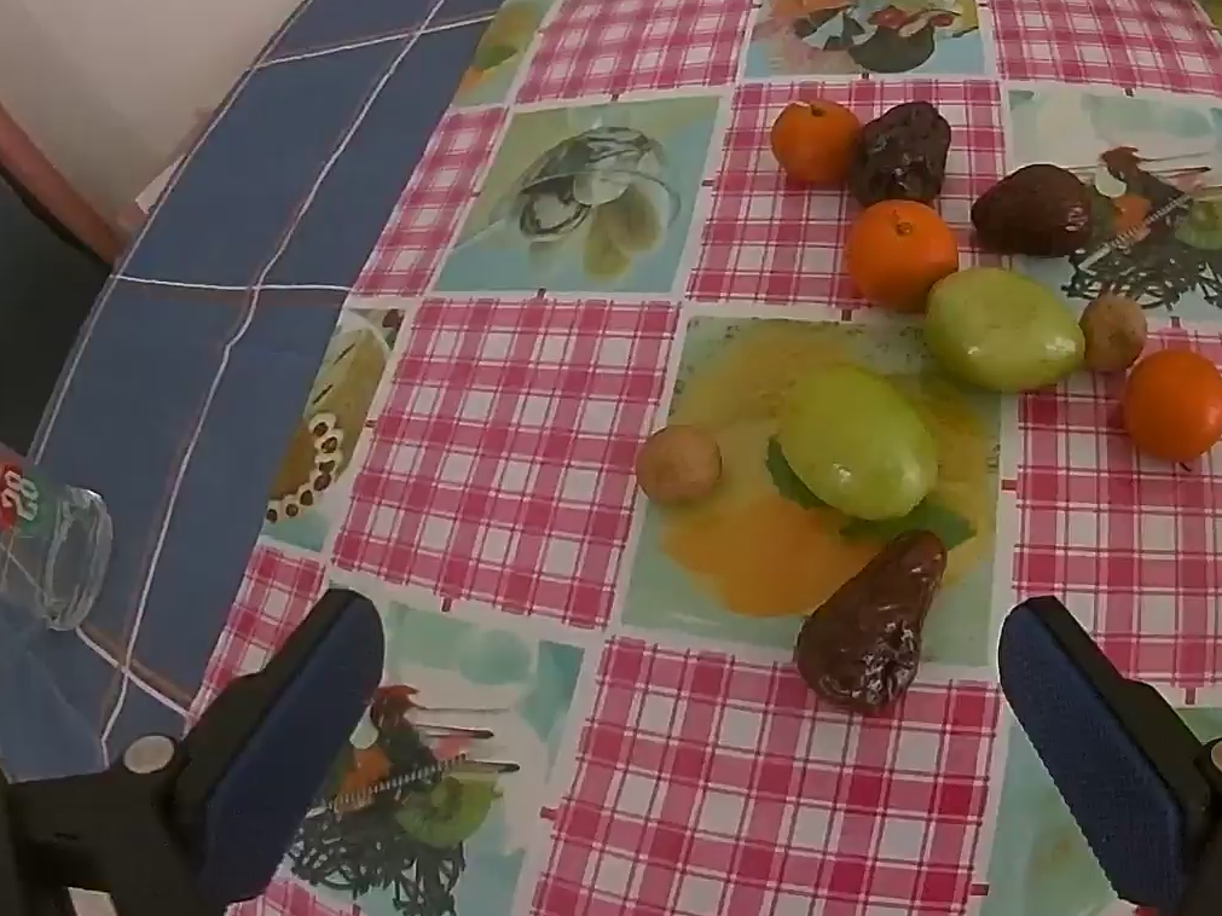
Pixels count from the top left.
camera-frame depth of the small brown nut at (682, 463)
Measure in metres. roughly 0.230 metres
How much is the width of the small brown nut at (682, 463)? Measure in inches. roughly 1.1 inches
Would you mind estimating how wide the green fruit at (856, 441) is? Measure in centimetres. roughly 5.0 centimetres
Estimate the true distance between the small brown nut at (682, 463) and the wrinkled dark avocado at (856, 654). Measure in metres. roughly 0.081 metres
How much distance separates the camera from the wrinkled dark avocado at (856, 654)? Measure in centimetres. roughly 17.9 centimetres
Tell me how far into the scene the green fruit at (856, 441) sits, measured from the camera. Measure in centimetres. roughly 20.5 centimetres
